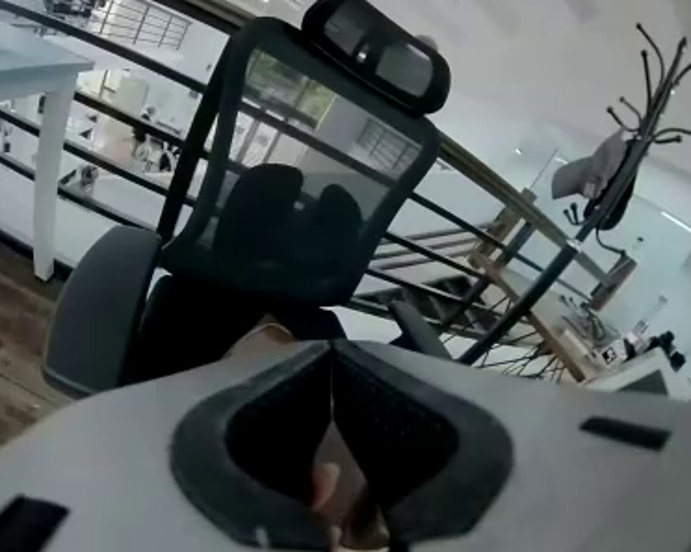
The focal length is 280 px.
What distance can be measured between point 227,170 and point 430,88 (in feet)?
1.52

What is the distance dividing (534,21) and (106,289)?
4.64 metres

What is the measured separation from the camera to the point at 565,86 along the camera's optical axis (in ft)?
8.66

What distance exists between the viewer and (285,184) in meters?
0.52

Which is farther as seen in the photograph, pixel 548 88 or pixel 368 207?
pixel 548 88

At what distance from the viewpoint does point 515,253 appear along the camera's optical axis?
124.9 centimetres

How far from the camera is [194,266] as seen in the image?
0.54m

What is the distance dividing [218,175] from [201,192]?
0.04 m

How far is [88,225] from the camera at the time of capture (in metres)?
0.81

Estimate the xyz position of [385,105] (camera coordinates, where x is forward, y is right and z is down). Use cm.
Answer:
(51.4, 9.1, -35.5)

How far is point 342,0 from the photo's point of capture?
1.151 feet

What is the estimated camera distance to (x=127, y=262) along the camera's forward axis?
0.918ft

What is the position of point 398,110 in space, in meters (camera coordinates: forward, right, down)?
(0.532, 0.122, -0.352)

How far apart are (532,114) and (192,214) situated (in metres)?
4.40

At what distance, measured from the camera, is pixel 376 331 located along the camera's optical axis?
1.49 meters

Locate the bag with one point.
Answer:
[270,335]

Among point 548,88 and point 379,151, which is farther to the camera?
point 548,88

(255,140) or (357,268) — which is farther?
(357,268)
